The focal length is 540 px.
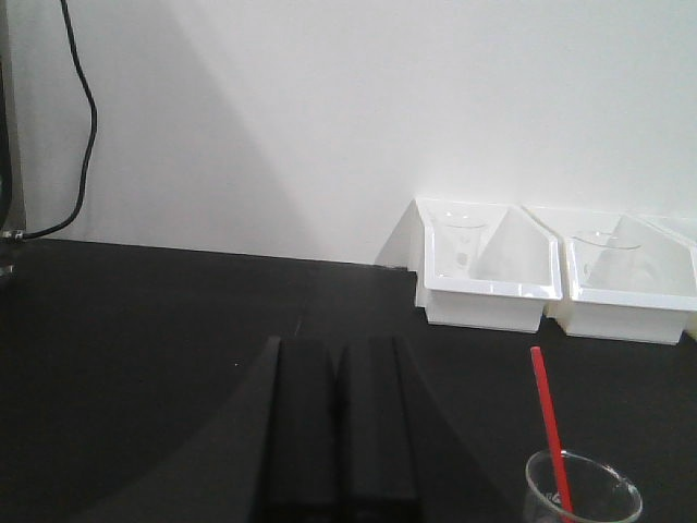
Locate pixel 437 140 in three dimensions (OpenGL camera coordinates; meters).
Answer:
(0.149, 0.148, -0.800)

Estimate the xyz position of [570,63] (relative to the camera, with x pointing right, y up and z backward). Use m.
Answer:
(0.328, 0.247, -0.762)

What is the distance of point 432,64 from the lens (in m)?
0.772

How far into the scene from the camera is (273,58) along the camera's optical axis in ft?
2.566

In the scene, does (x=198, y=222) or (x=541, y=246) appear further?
(x=198, y=222)

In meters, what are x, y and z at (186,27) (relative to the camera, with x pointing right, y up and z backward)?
(-0.215, 0.304, -0.777)

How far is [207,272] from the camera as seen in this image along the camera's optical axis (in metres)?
0.765

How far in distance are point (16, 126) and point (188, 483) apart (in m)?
0.854

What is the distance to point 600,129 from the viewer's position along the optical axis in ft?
2.573

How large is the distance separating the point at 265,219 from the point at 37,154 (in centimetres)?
36.3

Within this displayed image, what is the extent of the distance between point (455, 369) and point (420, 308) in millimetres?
149

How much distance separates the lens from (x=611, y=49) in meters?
0.754

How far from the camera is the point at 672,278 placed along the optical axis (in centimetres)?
64.3

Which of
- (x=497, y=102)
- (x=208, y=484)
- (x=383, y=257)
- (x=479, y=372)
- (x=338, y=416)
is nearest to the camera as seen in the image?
(x=208, y=484)

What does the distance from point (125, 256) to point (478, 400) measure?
1.834ft

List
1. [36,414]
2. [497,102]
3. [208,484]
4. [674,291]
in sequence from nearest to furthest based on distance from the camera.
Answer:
[208,484]
[36,414]
[674,291]
[497,102]

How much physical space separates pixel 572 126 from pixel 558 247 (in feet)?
0.802

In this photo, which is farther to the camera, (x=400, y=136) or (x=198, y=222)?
(x=198, y=222)

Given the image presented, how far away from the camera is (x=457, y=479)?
0.235 ft

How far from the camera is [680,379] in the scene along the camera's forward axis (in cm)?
56.2

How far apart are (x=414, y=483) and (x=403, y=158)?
760 mm

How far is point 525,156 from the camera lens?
80.0cm

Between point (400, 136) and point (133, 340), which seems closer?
point (133, 340)
